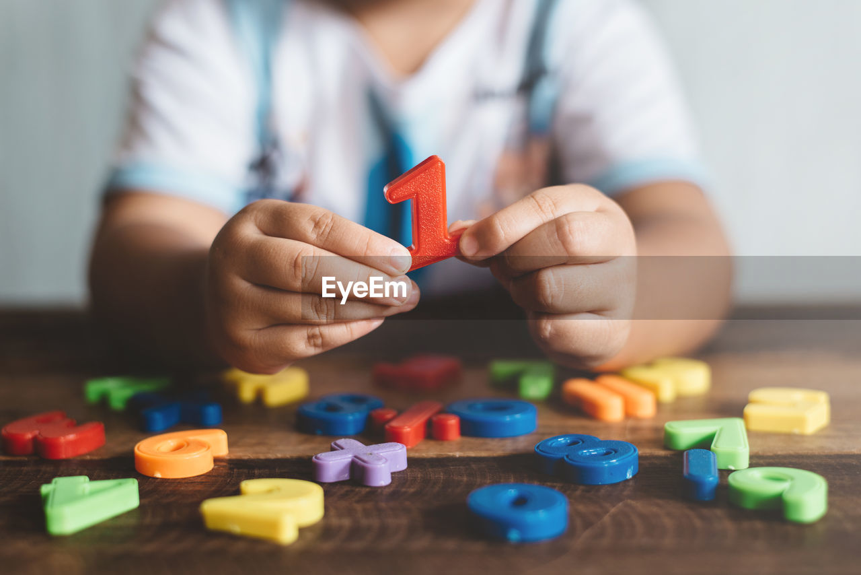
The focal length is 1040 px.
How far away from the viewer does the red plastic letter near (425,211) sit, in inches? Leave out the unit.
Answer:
14.5
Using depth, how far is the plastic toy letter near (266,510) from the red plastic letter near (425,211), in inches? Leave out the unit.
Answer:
4.8
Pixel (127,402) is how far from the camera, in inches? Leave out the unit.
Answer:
16.8
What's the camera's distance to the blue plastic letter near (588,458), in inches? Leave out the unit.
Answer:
13.1
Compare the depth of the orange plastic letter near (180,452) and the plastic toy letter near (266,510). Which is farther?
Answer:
orange plastic letter
